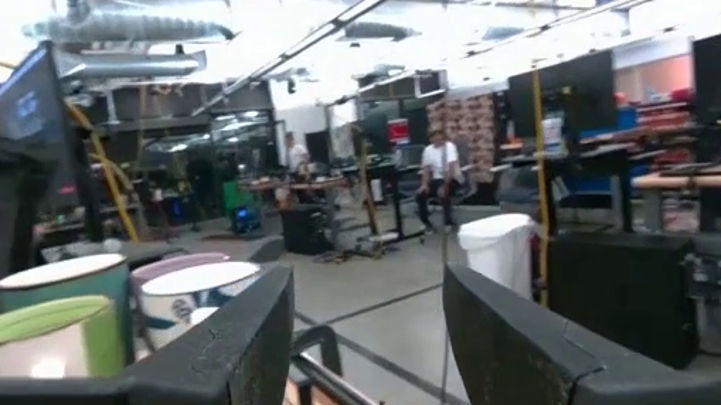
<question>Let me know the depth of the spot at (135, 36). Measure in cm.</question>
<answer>about 415.5 cm</answer>
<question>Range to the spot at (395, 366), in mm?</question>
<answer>about 2404 mm</answer>
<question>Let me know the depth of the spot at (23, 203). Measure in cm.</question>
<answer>about 64.9 cm</answer>
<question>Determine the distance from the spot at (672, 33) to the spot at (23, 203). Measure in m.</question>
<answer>about 5.651 m</answer>
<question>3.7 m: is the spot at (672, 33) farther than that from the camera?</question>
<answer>yes</answer>
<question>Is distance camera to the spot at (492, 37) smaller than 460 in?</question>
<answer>yes</answer>
